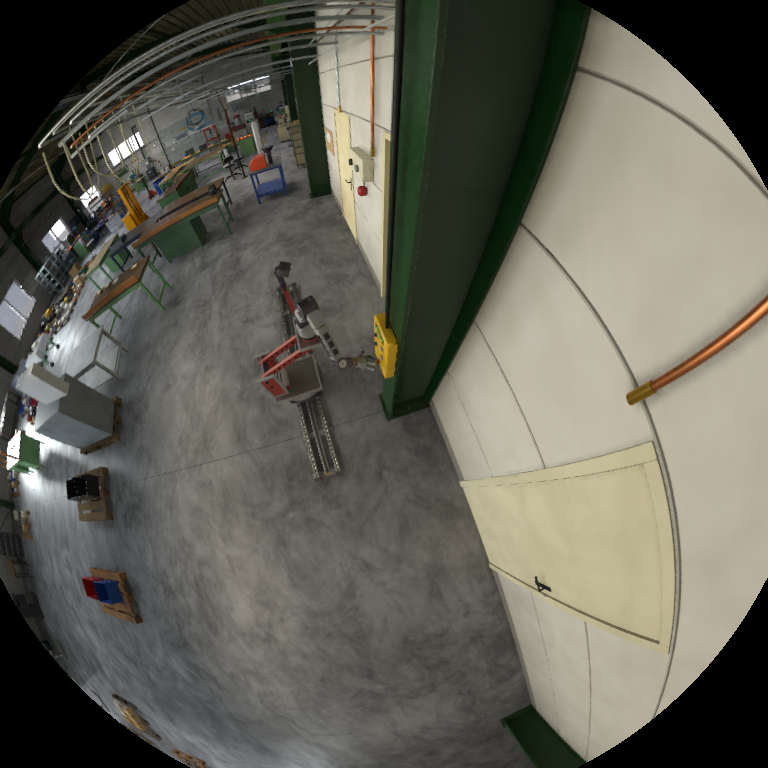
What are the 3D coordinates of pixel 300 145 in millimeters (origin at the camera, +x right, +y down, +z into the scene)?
(-2260, -6455, 4634)

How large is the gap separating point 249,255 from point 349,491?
400.5 centimetres

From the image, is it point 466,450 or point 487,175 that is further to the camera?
point 466,450

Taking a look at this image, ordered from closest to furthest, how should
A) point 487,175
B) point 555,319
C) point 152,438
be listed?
point 487,175
point 555,319
point 152,438

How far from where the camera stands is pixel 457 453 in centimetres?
225.2

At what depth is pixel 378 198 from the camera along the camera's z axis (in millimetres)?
2067

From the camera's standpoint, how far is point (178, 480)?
7.381 ft

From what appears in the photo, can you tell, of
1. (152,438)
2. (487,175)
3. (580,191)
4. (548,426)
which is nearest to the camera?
(580,191)

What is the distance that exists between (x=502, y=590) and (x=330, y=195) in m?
6.99

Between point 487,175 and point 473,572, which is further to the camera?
point 473,572

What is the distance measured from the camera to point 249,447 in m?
2.46

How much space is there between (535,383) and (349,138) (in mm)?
3273

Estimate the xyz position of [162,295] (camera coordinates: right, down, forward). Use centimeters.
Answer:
(-413.2, -165.1, 338.4)

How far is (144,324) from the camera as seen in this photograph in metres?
3.14

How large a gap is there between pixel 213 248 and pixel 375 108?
4.17 meters

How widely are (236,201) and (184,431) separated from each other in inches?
224.46

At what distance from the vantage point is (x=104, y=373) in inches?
99.10

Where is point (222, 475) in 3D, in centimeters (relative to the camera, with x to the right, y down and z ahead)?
(-176.1, 99.8, 232.4)

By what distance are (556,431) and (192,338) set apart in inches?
163.73

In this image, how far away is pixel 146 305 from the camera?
130.51 inches

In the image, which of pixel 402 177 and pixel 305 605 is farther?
pixel 305 605

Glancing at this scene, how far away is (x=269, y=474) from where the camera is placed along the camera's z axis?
2.36 m

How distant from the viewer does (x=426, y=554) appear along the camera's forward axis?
2096mm
